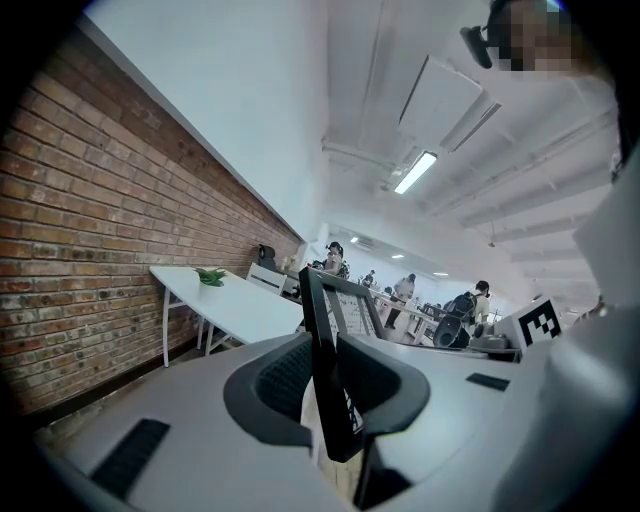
From the camera, how far is the point at (206, 198)?
Answer: 32 inches.
Which one is closer to the lens, the point at (232, 364) or the point at (363, 135), in this image?
Answer: The point at (232, 364).
Can you tell how far the point at (424, 288) is from the camera?
Answer: 173 inches.
The point at (246, 233) is it farther from camera than the point at (310, 277)? Return a boolean.
Answer: True
please estimate depth for the point at (282, 313)
Answer: 31 inches.
Determine the distance from the point at (206, 198) to the point at (246, 233).
Answer: 24 inches.
Find the real distance, not the image one, between the point at (282, 313) and the point at (363, 135).
Answer: 106 inches.
